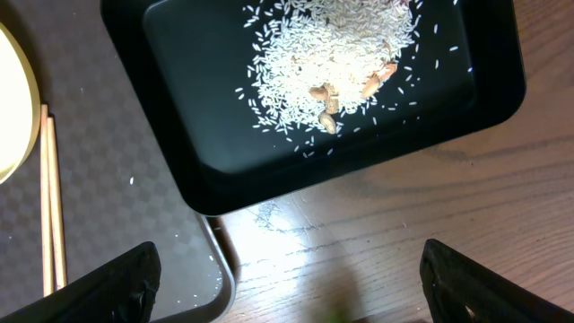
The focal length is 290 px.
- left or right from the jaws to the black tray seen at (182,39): left
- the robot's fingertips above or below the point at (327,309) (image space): above
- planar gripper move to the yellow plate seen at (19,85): left: 22.3 cm / up: 2.8 cm
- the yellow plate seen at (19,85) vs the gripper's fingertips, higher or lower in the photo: higher
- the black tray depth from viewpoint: 24.0 cm
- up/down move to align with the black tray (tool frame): up: 6.2 cm
